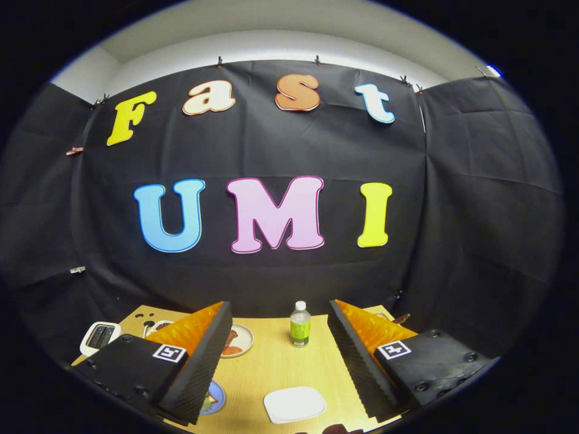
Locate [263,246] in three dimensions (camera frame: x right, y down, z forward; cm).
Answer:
(-9.5, 12.7, 72.3)

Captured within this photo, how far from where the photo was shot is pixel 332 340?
544mm

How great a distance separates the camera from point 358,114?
71.4 centimetres

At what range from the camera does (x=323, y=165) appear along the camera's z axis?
28.20 inches

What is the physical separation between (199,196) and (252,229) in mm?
248

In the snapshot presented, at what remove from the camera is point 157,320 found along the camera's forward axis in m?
0.581

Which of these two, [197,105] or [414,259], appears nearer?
[197,105]

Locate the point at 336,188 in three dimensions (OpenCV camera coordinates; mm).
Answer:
(180, -126, 732)

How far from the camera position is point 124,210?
25.85 inches

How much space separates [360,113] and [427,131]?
41.4cm

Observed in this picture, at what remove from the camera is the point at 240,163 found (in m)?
0.684

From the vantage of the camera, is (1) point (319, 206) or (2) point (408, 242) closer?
(1) point (319, 206)

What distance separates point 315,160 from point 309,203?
0.190 meters

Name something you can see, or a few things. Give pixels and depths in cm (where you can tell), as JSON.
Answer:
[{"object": "plate", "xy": [240, 340], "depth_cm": 54.6}, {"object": "white tray", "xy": [294, 403]}, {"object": "pale wooden table", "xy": [282, 367], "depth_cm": 41.2}]

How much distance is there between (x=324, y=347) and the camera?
0.510 metres

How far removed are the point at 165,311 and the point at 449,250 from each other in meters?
1.347

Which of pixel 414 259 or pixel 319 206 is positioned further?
pixel 414 259

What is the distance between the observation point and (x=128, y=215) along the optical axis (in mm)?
662
